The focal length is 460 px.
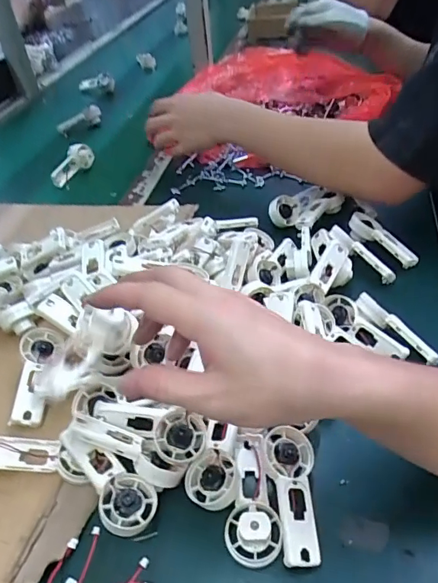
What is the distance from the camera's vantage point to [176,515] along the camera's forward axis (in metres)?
0.341

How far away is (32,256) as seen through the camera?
20.59 inches

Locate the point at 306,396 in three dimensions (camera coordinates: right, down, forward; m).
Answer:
(0.047, 0.056, 0.246)

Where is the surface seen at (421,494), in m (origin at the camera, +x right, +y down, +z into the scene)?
(0.155, 0.155, 0.354)

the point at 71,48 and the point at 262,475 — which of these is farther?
the point at 71,48

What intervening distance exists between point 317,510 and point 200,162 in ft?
1.853

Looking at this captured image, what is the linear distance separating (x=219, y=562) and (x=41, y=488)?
0.483ft

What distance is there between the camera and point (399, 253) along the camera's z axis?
52.4cm

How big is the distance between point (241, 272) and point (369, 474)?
0.725 ft

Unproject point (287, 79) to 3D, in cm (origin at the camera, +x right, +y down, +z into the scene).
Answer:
(12.5, -38.8, 85.0)

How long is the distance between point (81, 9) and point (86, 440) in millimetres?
2424

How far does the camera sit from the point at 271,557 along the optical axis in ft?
1.038

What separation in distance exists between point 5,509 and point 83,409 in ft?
0.295

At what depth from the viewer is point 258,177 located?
2.247ft

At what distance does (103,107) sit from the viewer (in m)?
1.080

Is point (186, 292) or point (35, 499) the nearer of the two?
point (186, 292)

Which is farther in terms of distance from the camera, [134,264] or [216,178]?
[216,178]

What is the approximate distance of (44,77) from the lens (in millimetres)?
1171

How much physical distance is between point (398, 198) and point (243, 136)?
20.7cm

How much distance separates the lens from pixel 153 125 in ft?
2.236

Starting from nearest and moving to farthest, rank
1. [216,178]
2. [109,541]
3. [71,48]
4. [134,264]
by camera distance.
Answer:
1. [109,541]
2. [134,264]
3. [216,178]
4. [71,48]

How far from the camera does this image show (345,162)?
1.714 ft

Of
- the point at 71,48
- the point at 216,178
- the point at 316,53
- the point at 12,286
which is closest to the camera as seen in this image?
the point at 12,286
